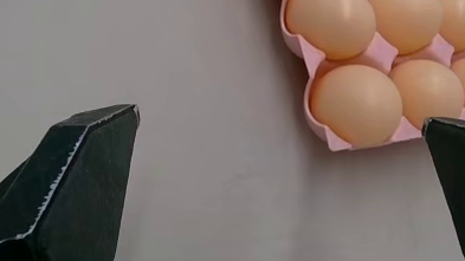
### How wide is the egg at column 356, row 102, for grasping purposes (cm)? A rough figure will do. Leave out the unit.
4

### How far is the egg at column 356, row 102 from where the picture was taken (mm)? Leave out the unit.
207

